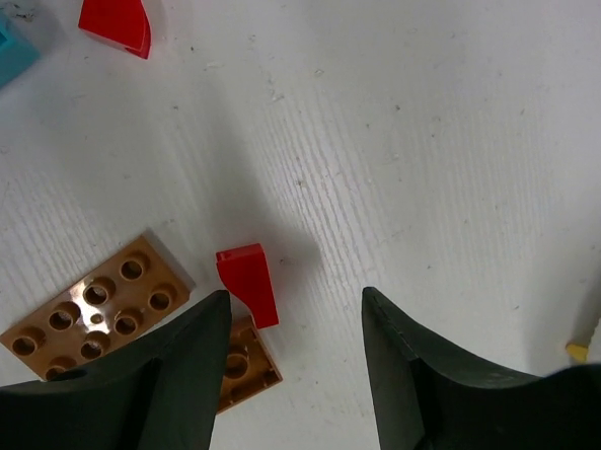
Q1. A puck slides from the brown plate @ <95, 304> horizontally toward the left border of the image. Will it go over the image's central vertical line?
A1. no

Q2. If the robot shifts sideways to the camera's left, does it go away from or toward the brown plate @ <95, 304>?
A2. toward

